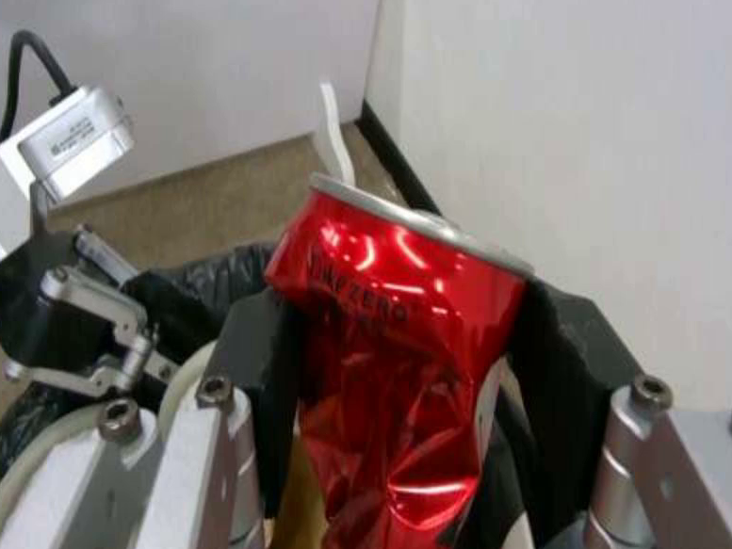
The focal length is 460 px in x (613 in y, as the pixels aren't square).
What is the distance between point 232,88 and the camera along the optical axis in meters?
0.763

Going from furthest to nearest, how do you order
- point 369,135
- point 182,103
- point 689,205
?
1. point 369,135
2. point 182,103
3. point 689,205

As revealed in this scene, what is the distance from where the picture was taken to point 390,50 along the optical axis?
85.0cm

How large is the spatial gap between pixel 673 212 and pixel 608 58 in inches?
5.72

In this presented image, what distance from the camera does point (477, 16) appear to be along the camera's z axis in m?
0.665

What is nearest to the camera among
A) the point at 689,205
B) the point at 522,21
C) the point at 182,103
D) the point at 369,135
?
the point at 689,205

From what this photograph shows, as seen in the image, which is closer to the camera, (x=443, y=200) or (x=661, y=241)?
(x=661, y=241)

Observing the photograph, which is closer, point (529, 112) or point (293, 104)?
point (529, 112)

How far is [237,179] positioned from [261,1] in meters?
0.245

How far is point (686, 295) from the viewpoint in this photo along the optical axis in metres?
0.498

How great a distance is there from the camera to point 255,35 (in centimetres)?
73.2

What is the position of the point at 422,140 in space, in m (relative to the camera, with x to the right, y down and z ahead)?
(0.102, -0.180, 0.835)

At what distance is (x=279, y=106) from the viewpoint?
0.837m

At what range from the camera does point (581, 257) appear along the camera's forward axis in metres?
0.603

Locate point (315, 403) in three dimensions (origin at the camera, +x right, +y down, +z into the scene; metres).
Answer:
(-0.013, 0.024, 0.112)

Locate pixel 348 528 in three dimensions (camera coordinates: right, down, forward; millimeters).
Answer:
(-4, 47, 110)

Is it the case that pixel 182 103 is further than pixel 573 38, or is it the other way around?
pixel 182 103

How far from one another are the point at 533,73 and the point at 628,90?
0.423 feet

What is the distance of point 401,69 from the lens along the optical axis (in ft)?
2.734

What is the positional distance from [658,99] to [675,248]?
0.121 m

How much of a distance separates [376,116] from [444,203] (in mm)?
222

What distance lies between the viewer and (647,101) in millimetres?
491

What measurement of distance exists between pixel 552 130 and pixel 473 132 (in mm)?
145
